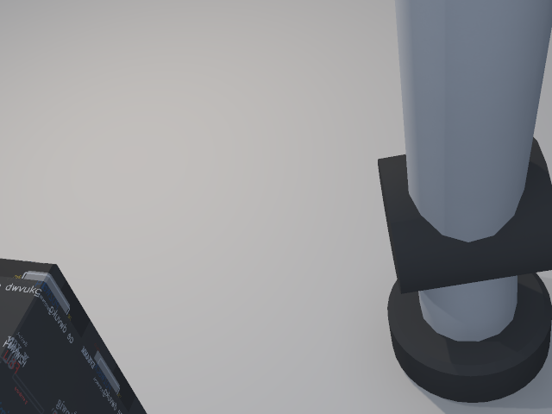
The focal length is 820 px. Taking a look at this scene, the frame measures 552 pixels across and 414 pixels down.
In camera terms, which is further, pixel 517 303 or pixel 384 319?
pixel 384 319

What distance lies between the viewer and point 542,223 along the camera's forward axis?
366mm

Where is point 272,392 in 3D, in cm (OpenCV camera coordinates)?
(-0.2, 10.8, 47.7)

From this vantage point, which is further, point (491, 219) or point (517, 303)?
point (517, 303)

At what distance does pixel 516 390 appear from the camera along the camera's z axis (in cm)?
44.2

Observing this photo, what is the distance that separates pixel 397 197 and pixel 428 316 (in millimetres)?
97

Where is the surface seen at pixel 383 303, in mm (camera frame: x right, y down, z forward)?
(66, 59, 506)

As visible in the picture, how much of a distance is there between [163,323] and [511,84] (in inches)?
12.55

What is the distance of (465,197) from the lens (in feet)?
1.102

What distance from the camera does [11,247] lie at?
606mm

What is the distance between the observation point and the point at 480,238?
36.8cm

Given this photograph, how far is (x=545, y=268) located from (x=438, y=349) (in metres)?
0.080

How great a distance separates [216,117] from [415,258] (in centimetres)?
32.6

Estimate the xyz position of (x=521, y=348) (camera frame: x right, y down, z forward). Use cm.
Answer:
(12.8, 7.4, 42.5)

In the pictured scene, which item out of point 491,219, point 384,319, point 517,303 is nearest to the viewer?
point 491,219

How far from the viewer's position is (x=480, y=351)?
42.9 cm

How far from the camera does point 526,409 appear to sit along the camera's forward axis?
43.9cm

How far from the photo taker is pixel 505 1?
237 millimetres

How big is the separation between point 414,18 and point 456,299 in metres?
0.192

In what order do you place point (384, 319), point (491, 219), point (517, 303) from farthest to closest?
1. point (384, 319)
2. point (517, 303)
3. point (491, 219)

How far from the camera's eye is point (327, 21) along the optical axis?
0.728 meters
